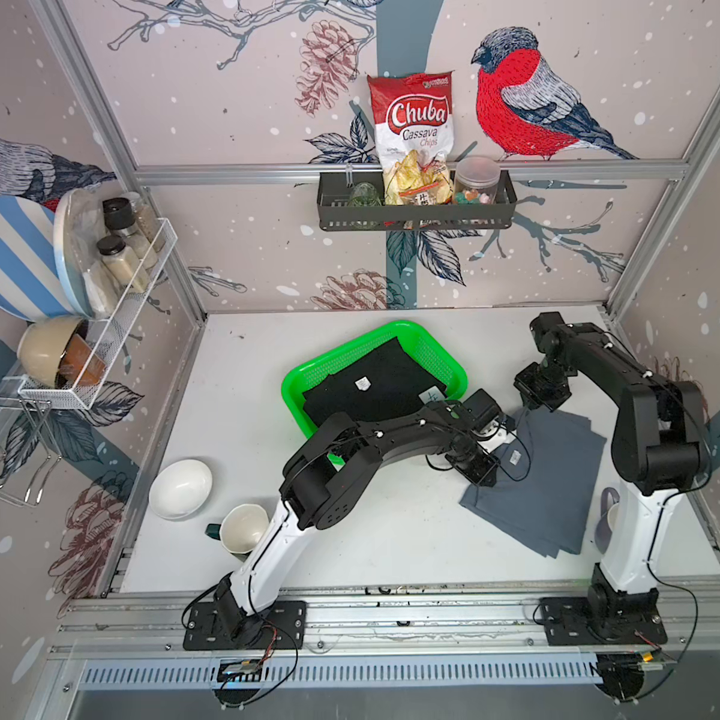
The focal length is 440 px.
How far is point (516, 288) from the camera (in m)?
1.257
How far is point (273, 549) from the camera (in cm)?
59.3
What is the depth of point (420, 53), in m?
0.814
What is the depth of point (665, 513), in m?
0.582
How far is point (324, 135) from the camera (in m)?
0.922
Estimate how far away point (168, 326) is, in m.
1.147
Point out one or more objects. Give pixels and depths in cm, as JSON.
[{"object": "blue striped plate", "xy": [7, 245], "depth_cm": 65.6}, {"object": "white plate", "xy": [79, 215], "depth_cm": 68.4}, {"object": "brown packet in rack", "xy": [84, 366], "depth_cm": 65.6}, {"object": "spice jar black lid", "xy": [119, 212], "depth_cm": 79.9}, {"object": "clear jar with lid", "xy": [479, 177], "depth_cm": 82.9}, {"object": "green glass jar", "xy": [365, 192], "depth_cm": 91.3}]
